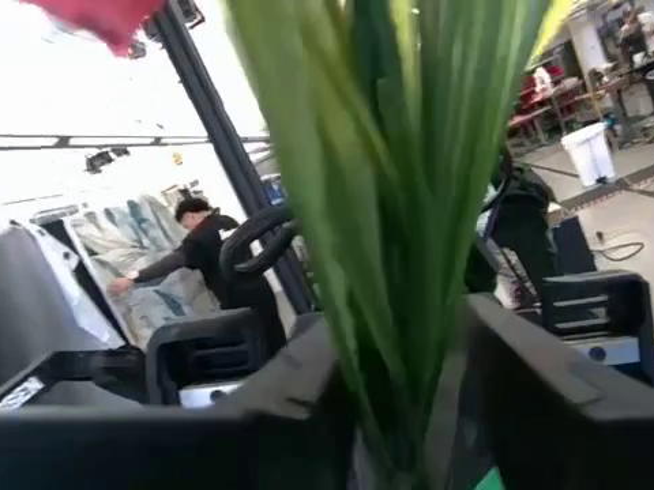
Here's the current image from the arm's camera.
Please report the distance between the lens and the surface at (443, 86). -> Roughly 7.6 cm
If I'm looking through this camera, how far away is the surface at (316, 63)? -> Roughly 7.2 cm
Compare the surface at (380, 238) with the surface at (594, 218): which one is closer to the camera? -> The surface at (380, 238)
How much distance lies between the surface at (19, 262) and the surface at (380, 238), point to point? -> Roughly 272.0 cm
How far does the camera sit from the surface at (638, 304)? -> Roughly 16.5 cm
